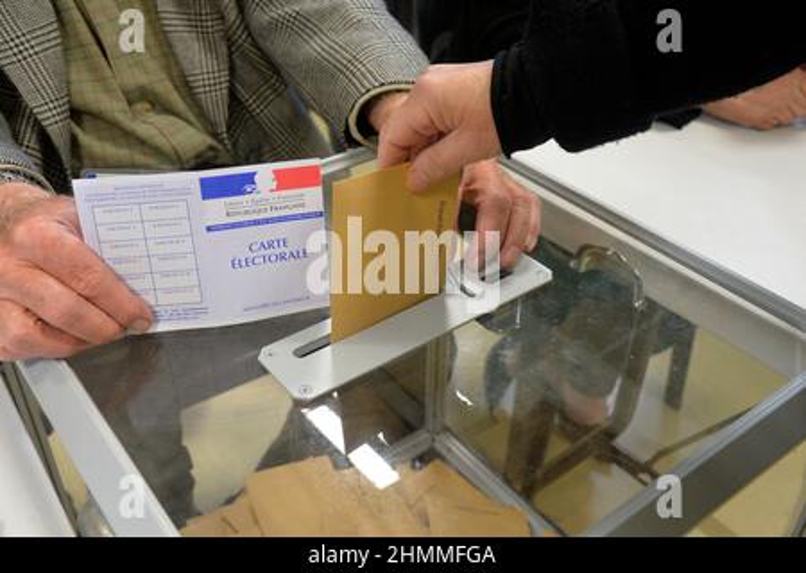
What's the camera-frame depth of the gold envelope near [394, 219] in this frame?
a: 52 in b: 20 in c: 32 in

c: 32 in

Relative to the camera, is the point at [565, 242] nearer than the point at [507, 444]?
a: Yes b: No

b: No

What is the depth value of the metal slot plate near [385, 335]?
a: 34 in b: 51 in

a: 34 in

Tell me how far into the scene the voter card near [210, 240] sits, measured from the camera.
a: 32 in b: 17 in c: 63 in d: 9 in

a: 32 in

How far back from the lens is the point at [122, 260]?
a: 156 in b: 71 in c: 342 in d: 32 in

d: 32 in

